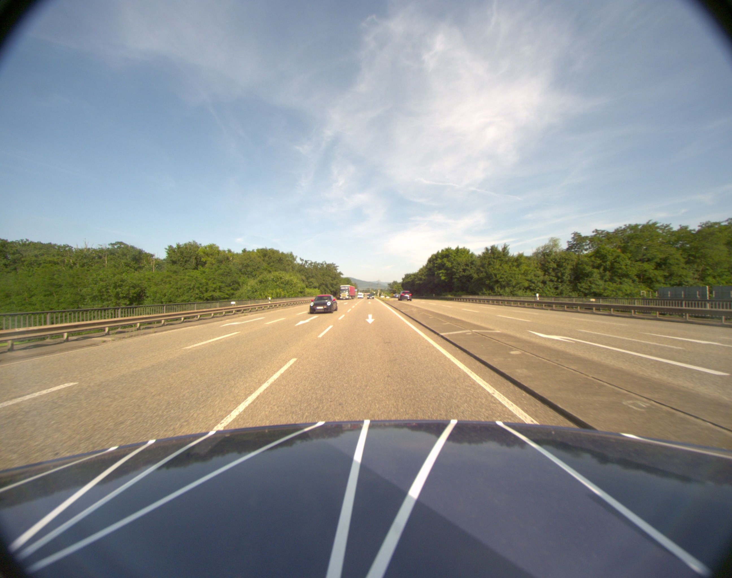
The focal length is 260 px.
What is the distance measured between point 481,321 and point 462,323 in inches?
102

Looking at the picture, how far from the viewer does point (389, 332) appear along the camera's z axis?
405 inches

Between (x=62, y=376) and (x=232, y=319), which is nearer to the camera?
(x=62, y=376)

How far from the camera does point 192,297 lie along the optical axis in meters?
46.6

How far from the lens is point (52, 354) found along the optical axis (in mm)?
7591

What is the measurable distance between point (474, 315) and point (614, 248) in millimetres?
41974

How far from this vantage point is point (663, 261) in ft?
140

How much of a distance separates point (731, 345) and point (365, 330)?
447 inches

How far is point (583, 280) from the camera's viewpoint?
137 ft

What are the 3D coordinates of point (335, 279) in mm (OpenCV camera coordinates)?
(-9302, -3702, 75915)

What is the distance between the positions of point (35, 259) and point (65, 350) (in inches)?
4268

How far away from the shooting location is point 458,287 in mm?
55351

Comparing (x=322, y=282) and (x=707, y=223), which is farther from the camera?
(x=322, y=282)

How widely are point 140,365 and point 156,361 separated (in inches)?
13.0

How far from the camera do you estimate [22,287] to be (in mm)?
49733

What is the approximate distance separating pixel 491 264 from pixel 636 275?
26.4m

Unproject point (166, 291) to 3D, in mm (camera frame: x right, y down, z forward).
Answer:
(-36402, -102, 46474)

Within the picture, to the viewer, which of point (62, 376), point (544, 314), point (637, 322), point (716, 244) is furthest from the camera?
point (716, 244)

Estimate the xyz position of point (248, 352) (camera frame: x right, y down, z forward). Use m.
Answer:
(-3.48, 1.76, 7.50)

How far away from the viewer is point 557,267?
42.9m

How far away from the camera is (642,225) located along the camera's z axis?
151 ft

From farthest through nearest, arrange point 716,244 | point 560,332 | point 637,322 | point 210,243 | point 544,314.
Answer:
point 210,243 → point 716,244 → point 544,314 → point 637,322 → point 560,332

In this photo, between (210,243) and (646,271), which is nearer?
(646,271)
